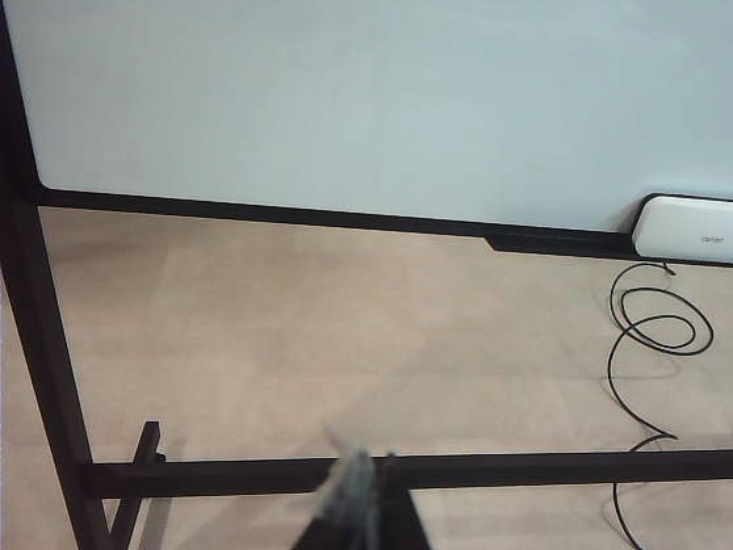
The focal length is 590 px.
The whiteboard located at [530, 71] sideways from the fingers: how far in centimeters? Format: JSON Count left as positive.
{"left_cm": -8.4}
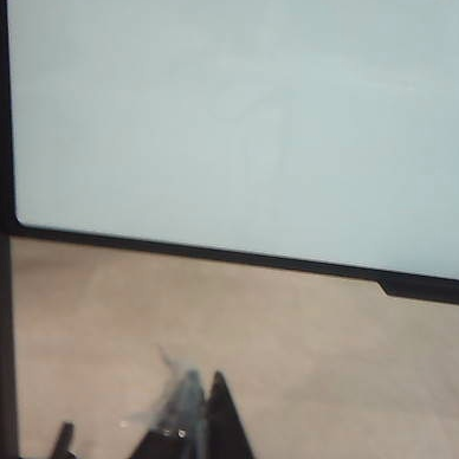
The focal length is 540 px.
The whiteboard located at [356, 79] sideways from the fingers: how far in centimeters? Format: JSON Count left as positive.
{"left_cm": -9.5}
